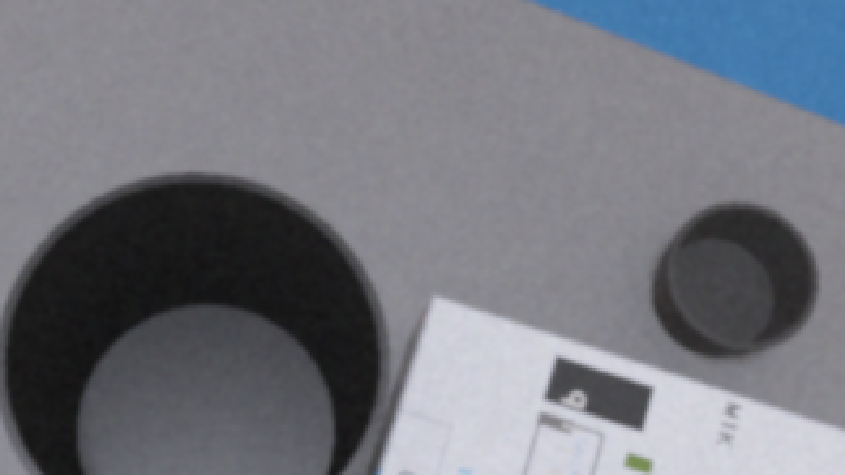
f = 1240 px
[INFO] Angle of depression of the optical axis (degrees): 70
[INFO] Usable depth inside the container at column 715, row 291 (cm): 1.8
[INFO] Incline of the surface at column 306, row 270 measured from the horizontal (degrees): 88
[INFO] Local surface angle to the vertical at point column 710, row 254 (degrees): 89
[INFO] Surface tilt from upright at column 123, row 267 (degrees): 2
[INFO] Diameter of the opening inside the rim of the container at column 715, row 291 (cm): 3.6
